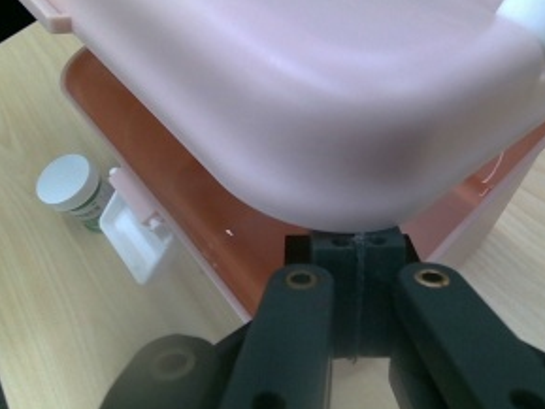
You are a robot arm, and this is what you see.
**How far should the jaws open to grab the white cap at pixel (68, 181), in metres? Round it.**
0.04 m.

